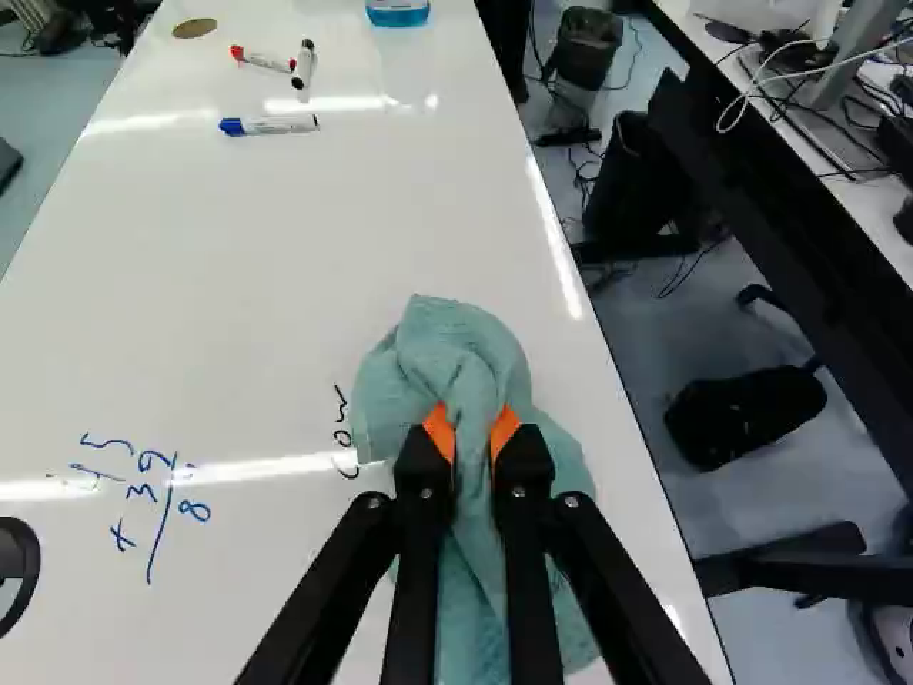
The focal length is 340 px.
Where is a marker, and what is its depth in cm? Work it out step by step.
Pixel: (264, 124)
Edges: (219, 128), (317, 123)
Span in pixels = sqrt((317 - 219)**2 + (128 - 123)**2) = 98 px
Real span ~ 12.3 cm
Depth = focal length * real span / span in pixels = 340 * 12.3 / 98 = 42.7 cm
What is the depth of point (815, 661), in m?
0.816
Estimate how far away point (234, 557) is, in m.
0.235
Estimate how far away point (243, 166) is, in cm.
41.2
